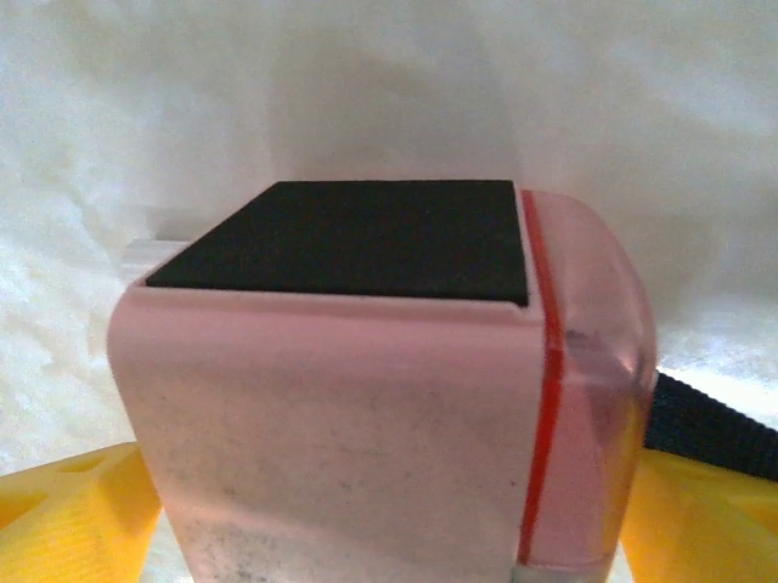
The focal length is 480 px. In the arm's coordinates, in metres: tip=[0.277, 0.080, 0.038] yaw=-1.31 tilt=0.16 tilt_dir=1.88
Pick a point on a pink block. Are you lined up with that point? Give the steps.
Pink block: pixel (353, 401)
Going straight down, the gripper lands at: (402, 383)
Error right in the image ≈ 0.001 m
Error up in the image ≈ 0.040 m (measured in the arm's xy plane; from this camera angle, the point appears below the landing spot)
Image right, in the arm's axes = (cos(yaw), sin(yaw)) = (cos(-1.31), sin(-1.31)) = (0.258, -0.966)
Image up, in the arm's axes = (-sin(yaw), cos(yaw)) = (0.966, 0.258)
Move = error right × image right + error up × image up = 0.001 × (0.258, -0.966) + 0.040 × (0.966, 0.258) = (0.039, 0.009) m
Target = tip + move = (0.277, 0.080) + (0.039, 0.009) = (0.316, 0.089) m
Distance to move = √(0.039² + 0.009²) = 0.040 m
Lined up (within 0.02 m)? 0.040 ≥ 0.02, so no
